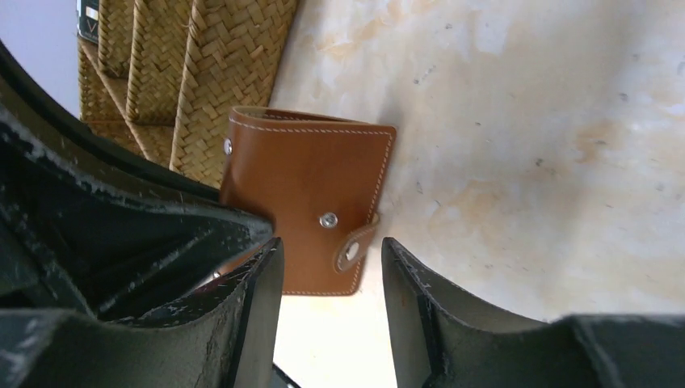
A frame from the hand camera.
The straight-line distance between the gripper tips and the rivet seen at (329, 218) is 1 inch.
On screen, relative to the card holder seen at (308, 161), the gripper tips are lower.
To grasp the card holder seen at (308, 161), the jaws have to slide left.
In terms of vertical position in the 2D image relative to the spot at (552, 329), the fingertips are further up.
